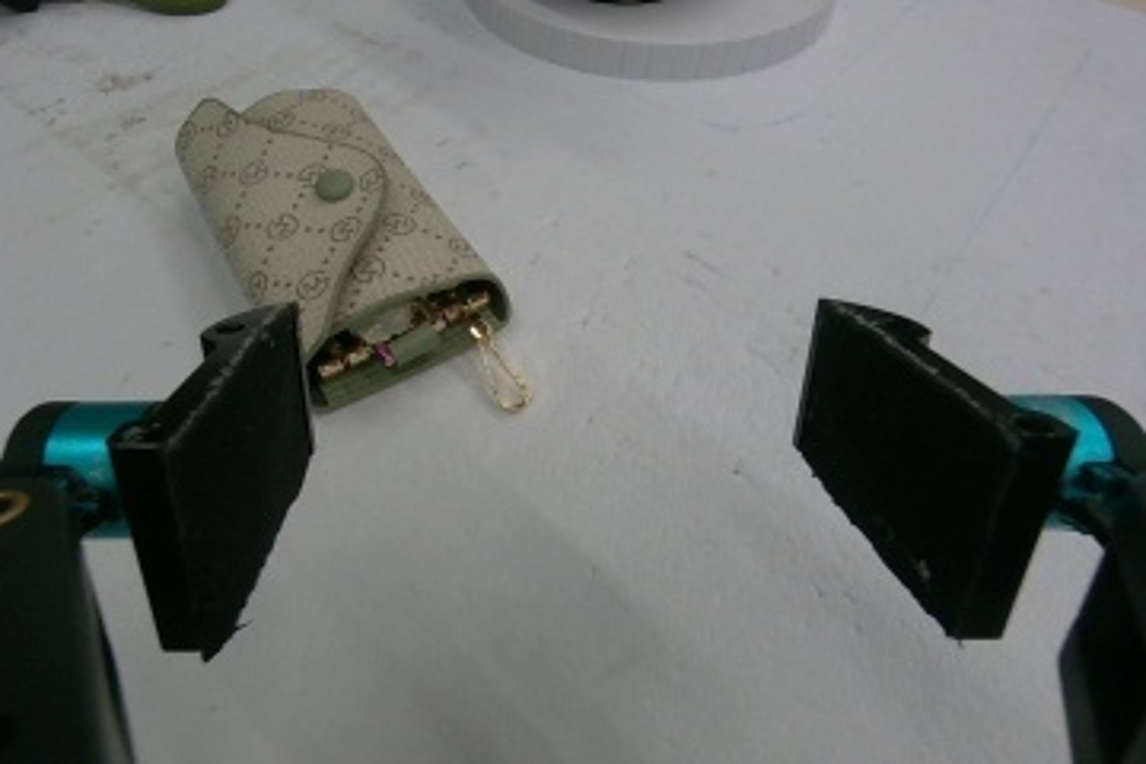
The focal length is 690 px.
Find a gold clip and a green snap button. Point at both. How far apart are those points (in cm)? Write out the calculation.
Gold clip: at (517, 402), depth ~ 18.0 cm
Green snap button: at (332, 183), depth ~ 17.9 cm
Gap in the image plane ~ 7.4 cm
Depth gap = 18.0 - 17.9 = 0.1 cm
Total distance = sqrt(gap in the image plane**2 + depth gap**2) = sqrt(7.4**2 + 0.1**2) = 7.4 cm
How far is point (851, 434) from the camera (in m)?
0.098
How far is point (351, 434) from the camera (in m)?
0.174
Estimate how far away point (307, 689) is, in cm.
13.8
